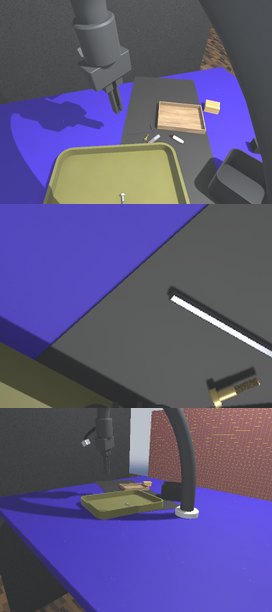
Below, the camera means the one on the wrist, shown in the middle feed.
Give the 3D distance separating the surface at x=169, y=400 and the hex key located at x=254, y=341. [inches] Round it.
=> Approximately 2 inches.
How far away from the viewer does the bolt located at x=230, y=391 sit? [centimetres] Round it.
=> Approximately 28 centimetres.
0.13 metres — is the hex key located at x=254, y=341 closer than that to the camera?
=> Nope.
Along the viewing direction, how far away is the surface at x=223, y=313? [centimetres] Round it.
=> Approximately 27 centimetres.
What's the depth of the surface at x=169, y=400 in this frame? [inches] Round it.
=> Approximately 11 inches.
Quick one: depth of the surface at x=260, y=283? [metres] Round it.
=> Approximately 0.26 metres.
